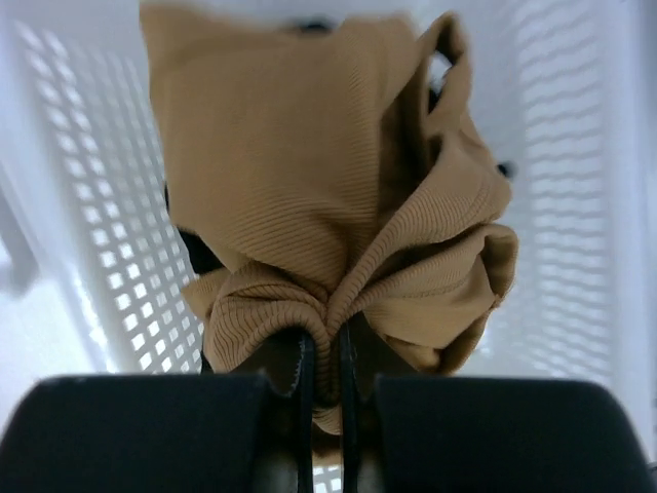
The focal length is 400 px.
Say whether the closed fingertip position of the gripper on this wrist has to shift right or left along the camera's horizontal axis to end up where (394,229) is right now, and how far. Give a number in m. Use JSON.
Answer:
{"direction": "right", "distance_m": 0.021}

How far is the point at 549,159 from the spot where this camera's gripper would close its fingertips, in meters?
0.163

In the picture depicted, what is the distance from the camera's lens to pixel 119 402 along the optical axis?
33 millimetres

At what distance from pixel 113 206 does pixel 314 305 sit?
198 mm

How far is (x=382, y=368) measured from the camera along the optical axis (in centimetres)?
8.1

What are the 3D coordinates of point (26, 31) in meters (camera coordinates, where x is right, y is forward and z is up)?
(-0.173, 0.225, 0.124)

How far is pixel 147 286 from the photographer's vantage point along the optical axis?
26.6 centimetres

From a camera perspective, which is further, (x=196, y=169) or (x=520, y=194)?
(x=520, y=194)

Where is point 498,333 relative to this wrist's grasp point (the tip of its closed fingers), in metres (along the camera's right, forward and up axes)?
(0.127, 0.154, -0.043)

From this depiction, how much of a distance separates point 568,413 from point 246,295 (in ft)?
0.313

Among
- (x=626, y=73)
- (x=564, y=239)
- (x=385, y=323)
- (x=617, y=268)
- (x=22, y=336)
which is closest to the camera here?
(x=385, y=323)

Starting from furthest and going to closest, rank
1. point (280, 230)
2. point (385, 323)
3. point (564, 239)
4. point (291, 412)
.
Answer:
1. point (564, 239)
2. point (385, 323)
3. point (280, 230)
4. point (291, 412)

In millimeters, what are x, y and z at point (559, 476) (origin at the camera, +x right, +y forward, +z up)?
(17, 29, -16)

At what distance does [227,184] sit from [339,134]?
3.9cm

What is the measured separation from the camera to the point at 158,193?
25.5 cm

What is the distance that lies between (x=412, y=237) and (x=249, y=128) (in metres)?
0.063

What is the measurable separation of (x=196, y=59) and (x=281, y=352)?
0.103 metres

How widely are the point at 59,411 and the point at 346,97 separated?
115mm

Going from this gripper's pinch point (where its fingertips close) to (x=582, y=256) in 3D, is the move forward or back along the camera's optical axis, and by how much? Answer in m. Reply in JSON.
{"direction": "forward", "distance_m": 0.076}

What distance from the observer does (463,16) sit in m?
0.245

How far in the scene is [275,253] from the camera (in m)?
0.117

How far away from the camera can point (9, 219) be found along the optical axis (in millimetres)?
242

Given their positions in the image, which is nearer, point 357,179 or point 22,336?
point 357,179

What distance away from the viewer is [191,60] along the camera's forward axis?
133 mm

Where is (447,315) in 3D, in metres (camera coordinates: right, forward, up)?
(0.045, 0.158, -0.025)

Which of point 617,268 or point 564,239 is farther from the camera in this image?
point 564,239

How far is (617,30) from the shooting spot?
7.08 inches
